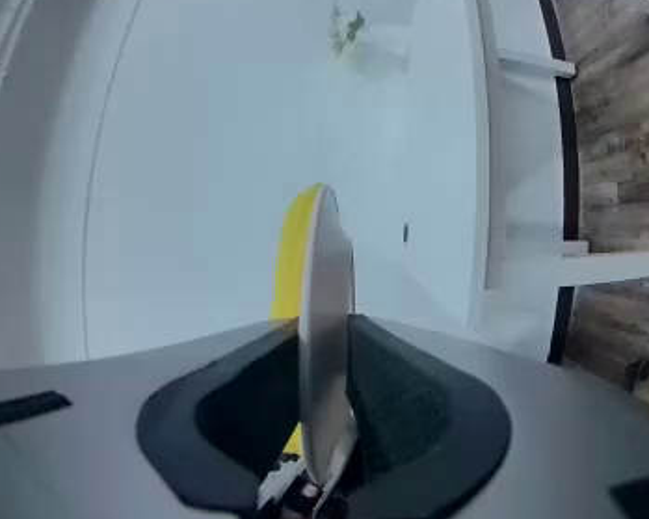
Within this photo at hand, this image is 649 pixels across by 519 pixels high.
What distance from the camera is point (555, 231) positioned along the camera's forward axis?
96.4 centimetres

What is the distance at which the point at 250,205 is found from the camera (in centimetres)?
106.9

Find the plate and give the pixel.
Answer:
(328,322)

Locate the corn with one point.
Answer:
[291,244]

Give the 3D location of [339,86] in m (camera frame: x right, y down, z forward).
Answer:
(0.060, -0.674, 0.963)

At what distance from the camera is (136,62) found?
1016mm

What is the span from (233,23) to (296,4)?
0.311 metres

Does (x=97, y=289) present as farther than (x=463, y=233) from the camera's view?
Yes

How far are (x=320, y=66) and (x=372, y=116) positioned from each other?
310 millimetres

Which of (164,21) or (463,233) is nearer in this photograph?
(463,233)

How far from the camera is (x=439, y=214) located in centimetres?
56.9

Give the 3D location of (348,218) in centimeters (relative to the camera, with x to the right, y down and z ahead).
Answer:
(9.0, -15.0, 104.4)

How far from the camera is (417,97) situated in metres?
0.751

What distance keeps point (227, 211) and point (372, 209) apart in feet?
1.868

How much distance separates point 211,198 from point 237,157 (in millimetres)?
198

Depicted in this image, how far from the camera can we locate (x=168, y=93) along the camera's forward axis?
1.028 metres

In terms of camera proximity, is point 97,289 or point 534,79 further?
point 97,289

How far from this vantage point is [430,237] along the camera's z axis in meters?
0.638

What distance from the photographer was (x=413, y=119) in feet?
2.639
